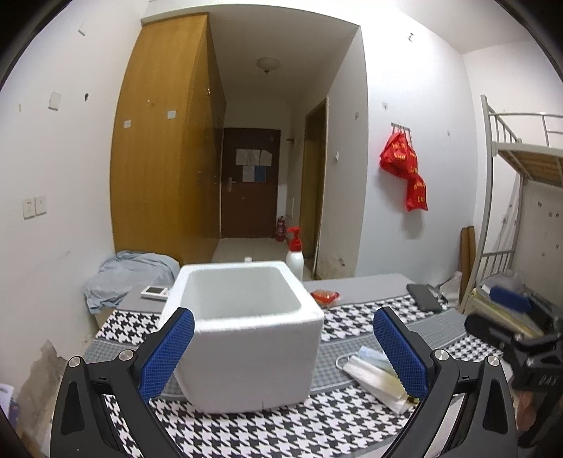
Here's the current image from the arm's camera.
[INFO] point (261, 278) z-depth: 35.6 cm
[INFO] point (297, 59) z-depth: 180.7 cm
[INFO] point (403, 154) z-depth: 125.9 cm
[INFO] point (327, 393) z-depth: 27.5 cm
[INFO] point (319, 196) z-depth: 252.4 cm
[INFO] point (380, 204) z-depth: 146.3 cm
